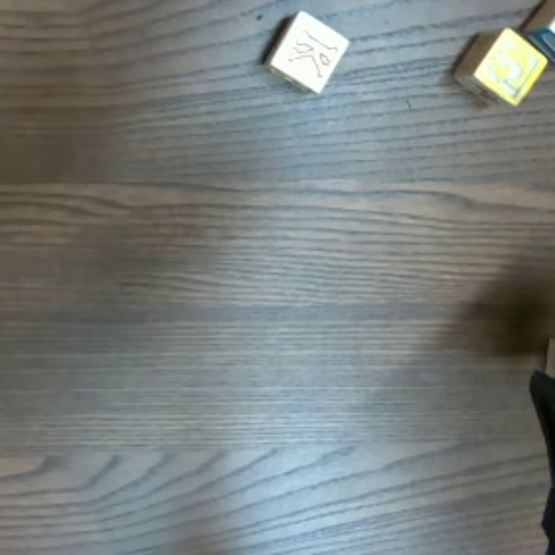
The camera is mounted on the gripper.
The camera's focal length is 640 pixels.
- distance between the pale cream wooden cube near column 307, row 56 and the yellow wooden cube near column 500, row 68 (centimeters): 10
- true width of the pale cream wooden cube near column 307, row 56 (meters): 0.03
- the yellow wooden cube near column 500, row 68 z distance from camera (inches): 13
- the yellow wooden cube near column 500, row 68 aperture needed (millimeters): 37
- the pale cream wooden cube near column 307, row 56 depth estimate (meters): 0.31
